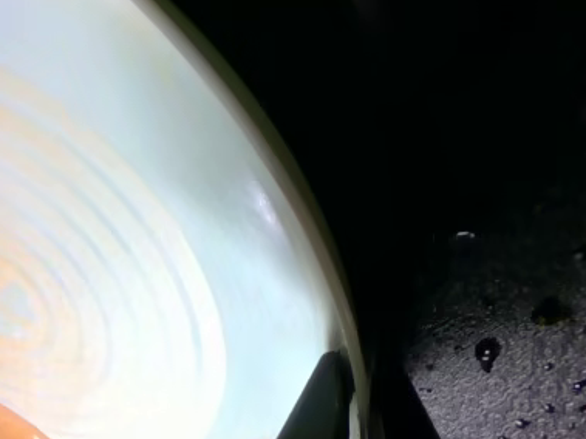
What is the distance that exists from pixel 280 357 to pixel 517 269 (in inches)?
1.88

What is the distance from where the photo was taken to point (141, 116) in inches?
3.32

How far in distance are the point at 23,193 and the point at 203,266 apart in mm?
38

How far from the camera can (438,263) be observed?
0.079m

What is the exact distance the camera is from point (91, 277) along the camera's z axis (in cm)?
10.6

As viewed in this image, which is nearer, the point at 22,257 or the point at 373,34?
the point at 373,34

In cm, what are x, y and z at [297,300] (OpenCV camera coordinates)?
(0.1, 1.4, 9.0)

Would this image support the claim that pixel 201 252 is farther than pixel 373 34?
Yes

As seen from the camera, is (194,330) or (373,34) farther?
(194,330)

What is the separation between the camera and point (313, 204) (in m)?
0.080

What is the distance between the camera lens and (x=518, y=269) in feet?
0.255

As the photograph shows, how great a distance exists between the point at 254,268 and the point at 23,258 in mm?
53

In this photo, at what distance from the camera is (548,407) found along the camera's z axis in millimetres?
87

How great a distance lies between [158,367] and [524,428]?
76 millimetres

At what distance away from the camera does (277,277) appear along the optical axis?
90 mm

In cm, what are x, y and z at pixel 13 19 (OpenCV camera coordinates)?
(-4.4, -3.2, 8.4)

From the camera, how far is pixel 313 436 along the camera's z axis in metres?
0.064

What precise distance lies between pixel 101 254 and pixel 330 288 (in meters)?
0.046

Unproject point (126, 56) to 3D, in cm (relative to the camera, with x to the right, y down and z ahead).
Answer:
(-2.6, -2.5, 8.1)

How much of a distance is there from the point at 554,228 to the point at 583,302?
0.047 feet

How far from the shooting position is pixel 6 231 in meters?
0.108
